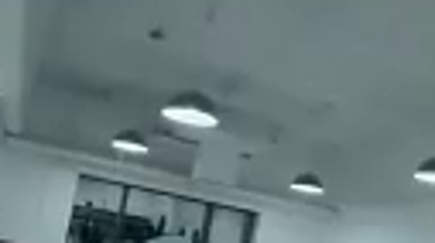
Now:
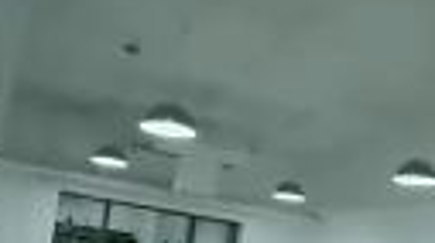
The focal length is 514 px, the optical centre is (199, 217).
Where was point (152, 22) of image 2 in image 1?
[177, 8]
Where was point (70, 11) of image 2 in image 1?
out of view
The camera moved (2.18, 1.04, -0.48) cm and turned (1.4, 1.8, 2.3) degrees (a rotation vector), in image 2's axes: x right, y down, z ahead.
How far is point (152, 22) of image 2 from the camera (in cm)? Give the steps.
In image 1: (177, 8)
Lens distortion: too large to triangulate
Depth by eye ~ 506.6 cm
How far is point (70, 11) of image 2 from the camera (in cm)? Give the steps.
In image 1: out of view, so can't triangulate
Depth by eye ~ 502.6 cm
